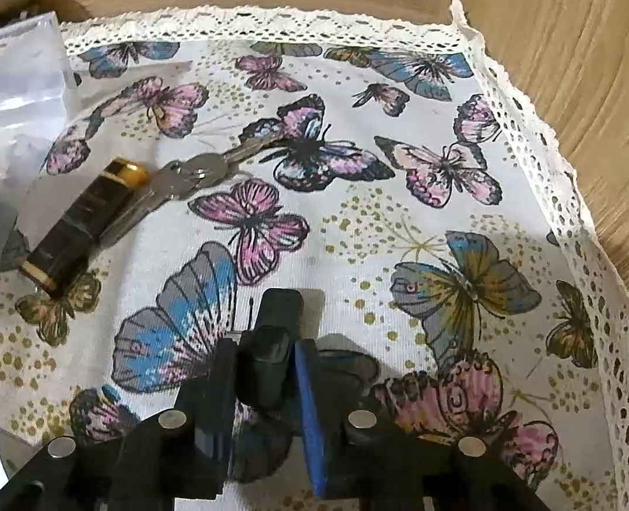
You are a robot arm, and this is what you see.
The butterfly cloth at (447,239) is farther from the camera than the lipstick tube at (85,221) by 1 inch.
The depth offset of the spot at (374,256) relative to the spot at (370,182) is -1 inch.
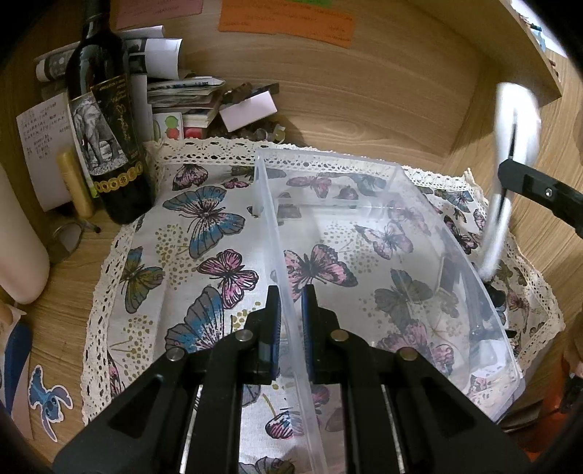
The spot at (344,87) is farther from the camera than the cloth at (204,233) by 3 inches.
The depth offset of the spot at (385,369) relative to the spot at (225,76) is -7 inches.
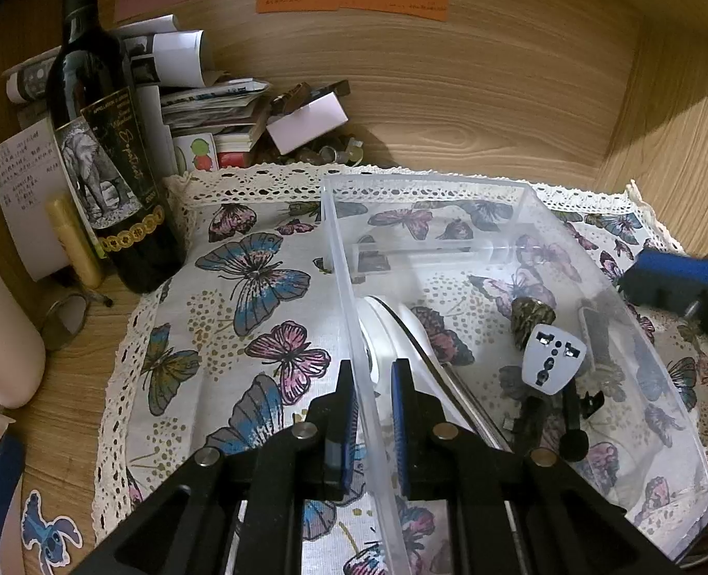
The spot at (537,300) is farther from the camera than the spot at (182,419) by 2 inches.
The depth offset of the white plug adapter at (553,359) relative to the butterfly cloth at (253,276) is -3 inches.
